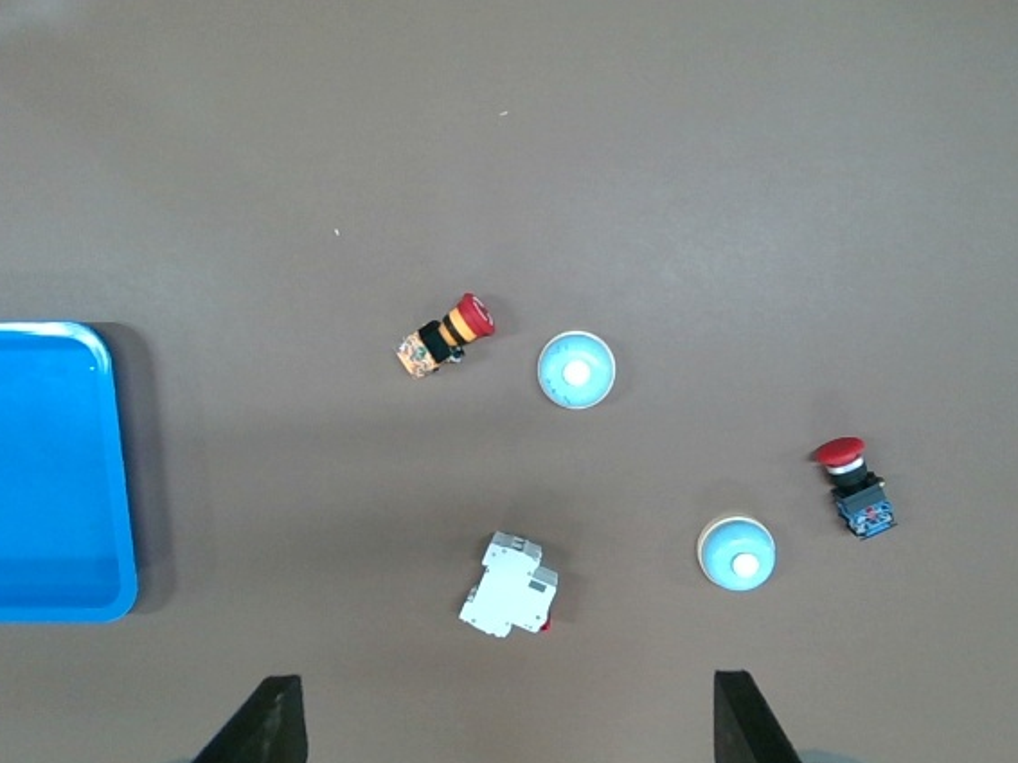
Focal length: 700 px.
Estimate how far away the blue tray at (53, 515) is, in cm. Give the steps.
Actual span ≈ 26.5 cm
Edges: (55, 323), (55, 621)
Span in the image = 621 - 323 = 298 px
Depth = focal length × actual span / span in the image = 700 × 26.5 / 298 = 62.2 cm
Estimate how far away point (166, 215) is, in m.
0.580
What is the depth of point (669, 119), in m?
0.545
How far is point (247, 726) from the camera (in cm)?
12.5
